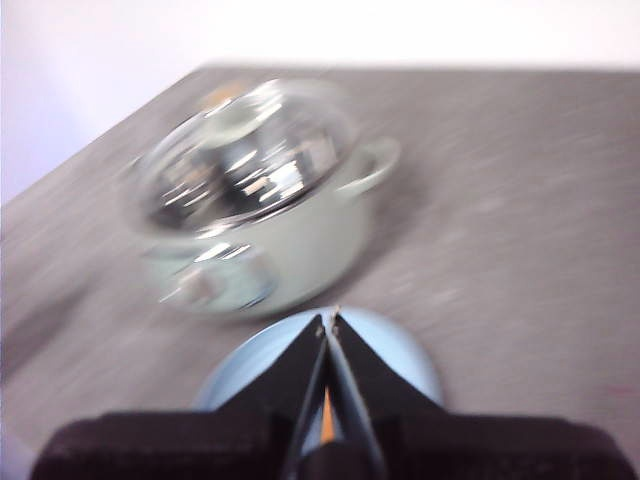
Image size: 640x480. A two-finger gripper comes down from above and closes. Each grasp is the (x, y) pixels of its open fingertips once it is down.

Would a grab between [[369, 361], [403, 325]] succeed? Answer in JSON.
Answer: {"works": true}

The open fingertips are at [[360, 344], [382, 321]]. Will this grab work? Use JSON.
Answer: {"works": true}

